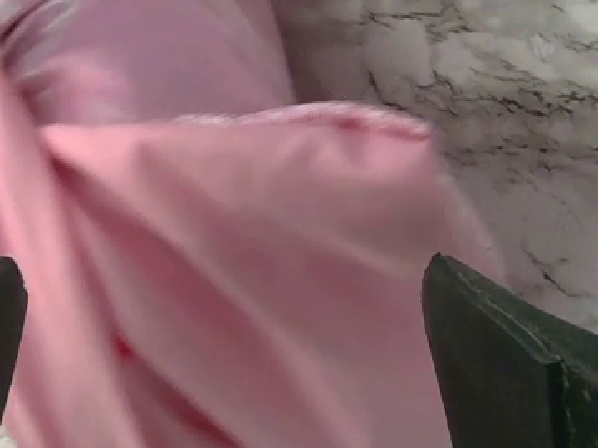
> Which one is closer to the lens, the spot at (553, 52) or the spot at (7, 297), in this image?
The spot at (7, 297).
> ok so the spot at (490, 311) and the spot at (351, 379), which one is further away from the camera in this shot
The spot at (351, 379).
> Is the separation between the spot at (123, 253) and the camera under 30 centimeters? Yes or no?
Yes.
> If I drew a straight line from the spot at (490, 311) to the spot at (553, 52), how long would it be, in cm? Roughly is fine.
19 centimeters.
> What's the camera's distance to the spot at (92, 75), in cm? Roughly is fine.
19 centimeters.
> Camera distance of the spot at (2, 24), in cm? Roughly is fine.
20 centimeters.
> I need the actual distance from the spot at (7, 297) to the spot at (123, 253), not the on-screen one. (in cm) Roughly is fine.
4 centimeters.
